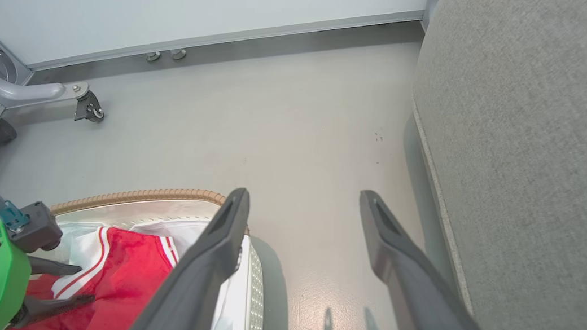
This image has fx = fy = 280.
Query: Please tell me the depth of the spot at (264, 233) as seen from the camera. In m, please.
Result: Around 0.423 m
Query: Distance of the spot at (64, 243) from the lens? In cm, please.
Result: Around 33.0 cm
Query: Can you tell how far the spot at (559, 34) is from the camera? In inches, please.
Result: Around 6.0 in
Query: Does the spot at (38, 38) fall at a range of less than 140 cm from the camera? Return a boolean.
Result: True
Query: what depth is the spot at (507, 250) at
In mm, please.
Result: Around 179 mm
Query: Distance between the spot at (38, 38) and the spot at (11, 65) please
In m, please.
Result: Around 0.117 m
